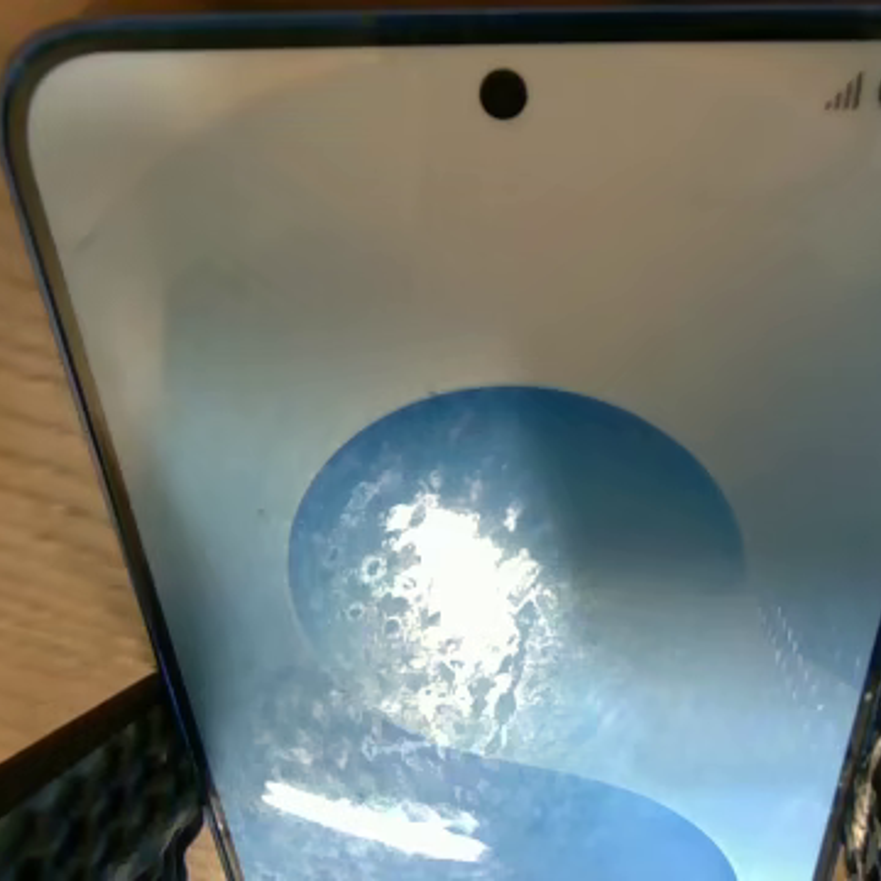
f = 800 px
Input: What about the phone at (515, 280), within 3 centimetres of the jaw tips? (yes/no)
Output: no
